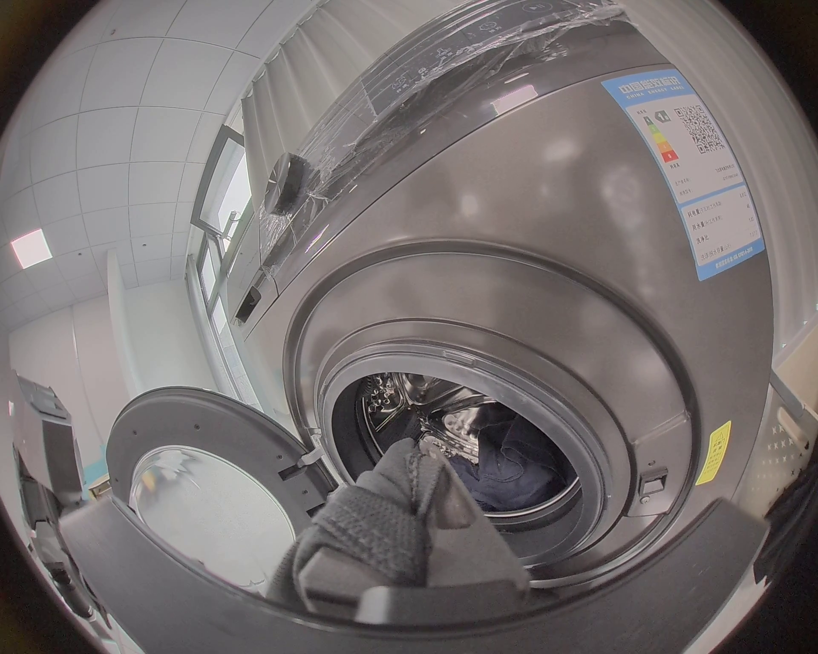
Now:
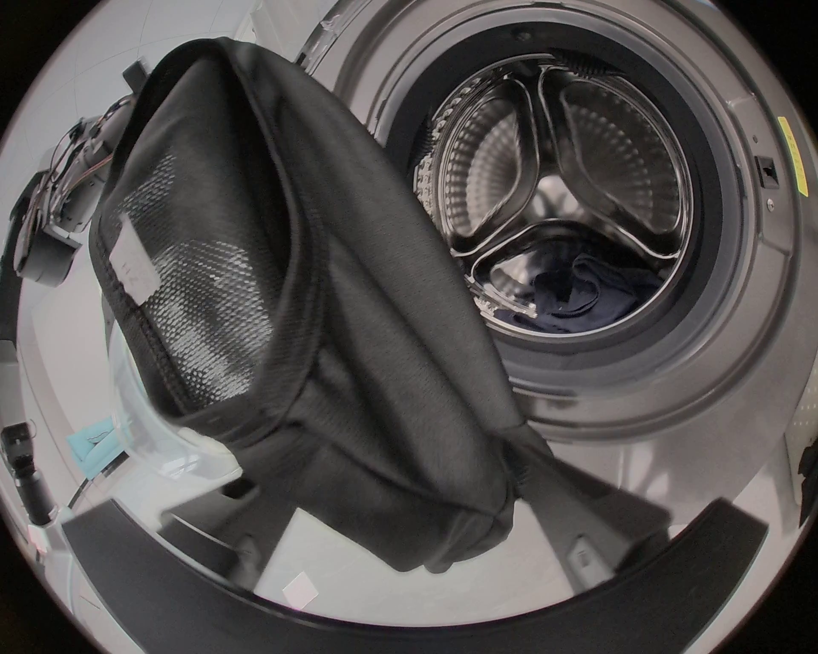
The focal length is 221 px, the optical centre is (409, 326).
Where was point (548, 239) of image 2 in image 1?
[489, 400]
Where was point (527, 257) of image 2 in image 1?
[473, 410]
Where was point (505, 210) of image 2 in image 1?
hidden
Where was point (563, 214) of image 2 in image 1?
hidden
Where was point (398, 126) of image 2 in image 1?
[342, 398]
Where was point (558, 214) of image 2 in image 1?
hidden
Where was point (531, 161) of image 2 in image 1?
hidden
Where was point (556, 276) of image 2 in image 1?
[498, 430]
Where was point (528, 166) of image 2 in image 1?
hidden
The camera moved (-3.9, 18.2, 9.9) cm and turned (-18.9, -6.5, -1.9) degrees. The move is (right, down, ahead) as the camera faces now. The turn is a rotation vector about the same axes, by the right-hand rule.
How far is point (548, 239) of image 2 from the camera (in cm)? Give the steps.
Match in image 1: (489, 400)
Lens distortion: too large to triangulate
Depth ≈ 36.3 cm
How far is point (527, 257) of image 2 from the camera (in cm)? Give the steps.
Match in image 1: (473, 410)
Lens distortion: too large to triangulate
Depth ≈ 41.8 cm
